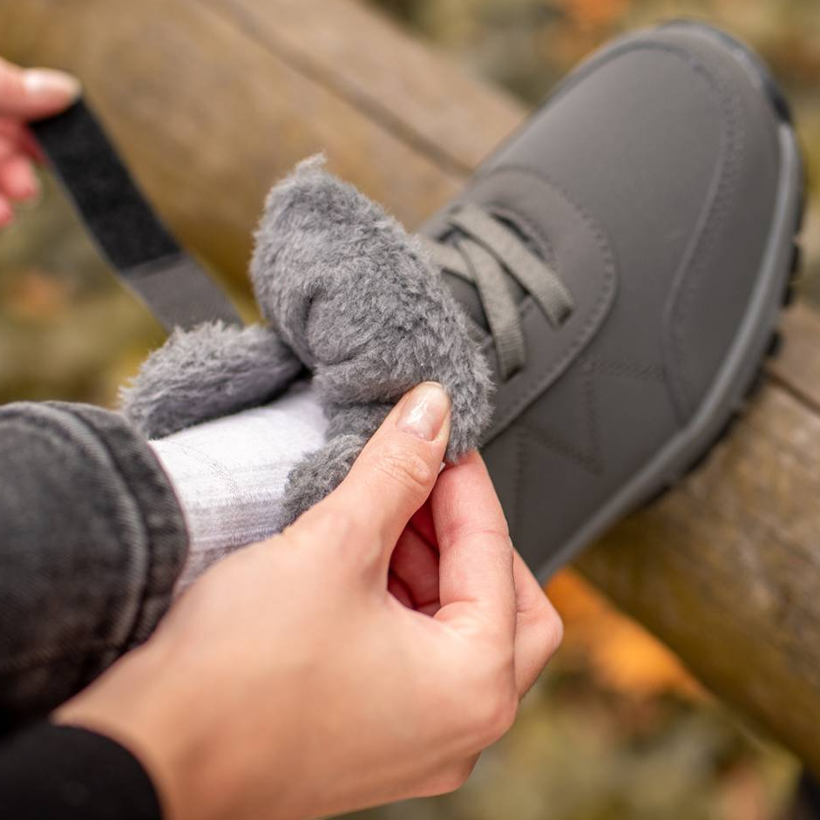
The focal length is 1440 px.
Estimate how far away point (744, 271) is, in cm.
46.6
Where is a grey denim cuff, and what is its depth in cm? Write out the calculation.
Position in the image: (129, 504)
Opposite edges: (71, 403), (166, 608)
Apparent span = √((166 − 71)² + (608 − 403)²) = 226 px
Real span ≈ 5.1 cm
Distance from the camera = focal length × real span ÷ apparent span = 1440 × 5.1 ÷ 226 = 32.5 cm
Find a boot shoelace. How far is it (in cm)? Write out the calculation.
Position in the image: (494, 281)
Opposite edges: (458, 210), (524, 364)
Apparent span = √((524 − 458)² + (364 − 210)²) = 168 px
Real span ≈ 5.2 cm
Distance from the camera = focal length × real span ÷ apparent span = 1440 × 5.2 ÷ 168 = 44.6 cm
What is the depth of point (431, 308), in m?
0.380
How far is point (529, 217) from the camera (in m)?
0.464
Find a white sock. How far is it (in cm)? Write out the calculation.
Position in the image: (238, 474)
Opposite edges: (176, 592), (309, 383)
Apparent span = √((309 − 176)² + (592 − 383)²) = 248 px
Real span ≈ 6.5 cm
Distance from the camera = focal length × real span ÷ apparent span = 1440 × 6.5 ÷ 248 = 37.7 cm
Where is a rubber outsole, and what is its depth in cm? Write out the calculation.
Position in the image: (746, 341)
Opposite edges: (543, 578), (788, 104)
Apparent span = √((788 − 543)² + (578 − 104)²) = 534 px
Real span ≈ 17.1 cm
Distance from the camera = focal length × real span ÷ apparent span = 1440 × 17.1 ÷ 534 = 46.1 cm
